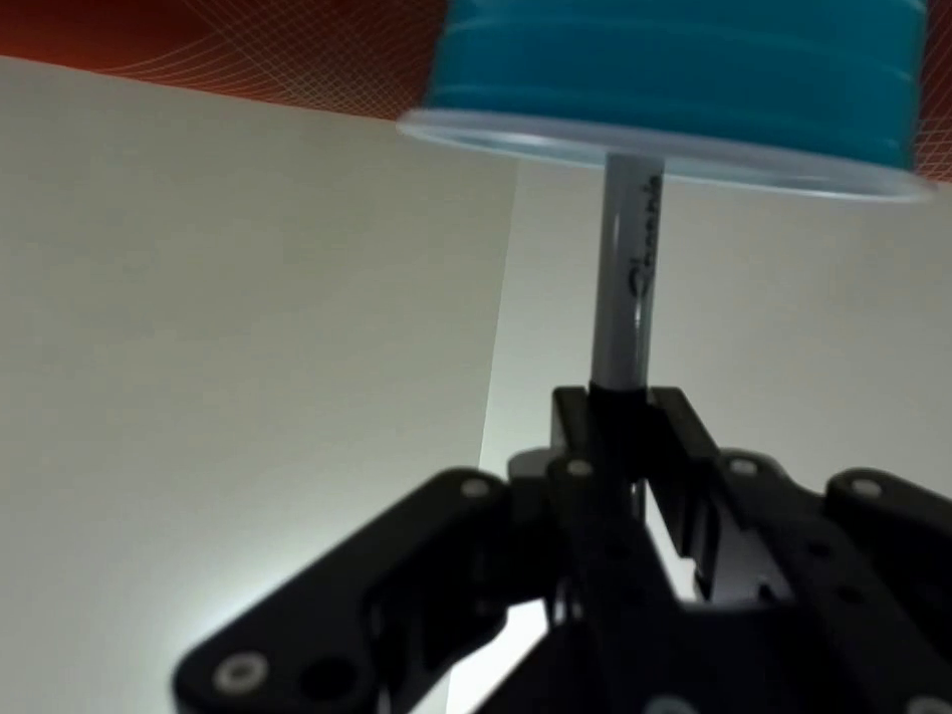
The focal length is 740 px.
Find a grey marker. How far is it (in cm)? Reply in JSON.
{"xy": [626, 276], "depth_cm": 14.9}
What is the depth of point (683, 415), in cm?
15.1
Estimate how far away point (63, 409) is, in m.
1.164
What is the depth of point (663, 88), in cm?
10.2
